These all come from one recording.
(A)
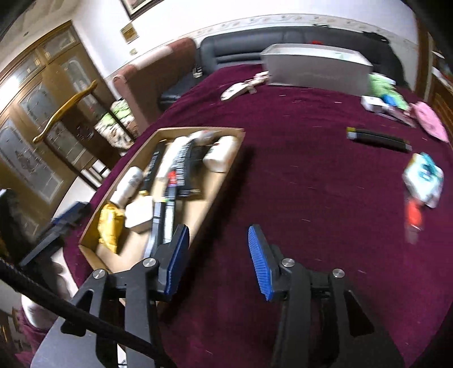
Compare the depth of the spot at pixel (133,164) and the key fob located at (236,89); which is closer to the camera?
spot at pixel (133,164)
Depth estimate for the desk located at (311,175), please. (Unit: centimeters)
22.6
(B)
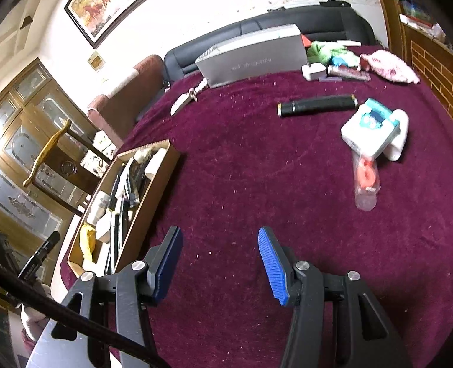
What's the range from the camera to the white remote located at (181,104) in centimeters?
46.7
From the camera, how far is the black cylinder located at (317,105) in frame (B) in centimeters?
25.5
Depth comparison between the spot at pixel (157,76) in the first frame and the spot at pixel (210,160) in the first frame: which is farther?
spot at pixel (157,76) in the first frame
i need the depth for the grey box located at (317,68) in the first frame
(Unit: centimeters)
30.1
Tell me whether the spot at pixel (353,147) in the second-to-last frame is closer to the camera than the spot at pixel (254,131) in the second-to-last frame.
yes
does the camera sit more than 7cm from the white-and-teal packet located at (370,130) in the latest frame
yes
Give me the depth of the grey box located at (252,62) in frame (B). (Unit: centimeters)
37.5
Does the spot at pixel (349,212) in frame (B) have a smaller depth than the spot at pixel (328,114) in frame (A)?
yes
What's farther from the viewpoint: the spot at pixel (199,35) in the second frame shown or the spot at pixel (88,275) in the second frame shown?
spot at pixel (199,35) in the second frame shown
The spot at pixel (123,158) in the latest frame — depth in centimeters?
39.8
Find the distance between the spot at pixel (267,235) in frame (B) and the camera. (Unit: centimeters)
10.2
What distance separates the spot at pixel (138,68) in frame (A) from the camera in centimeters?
101.0
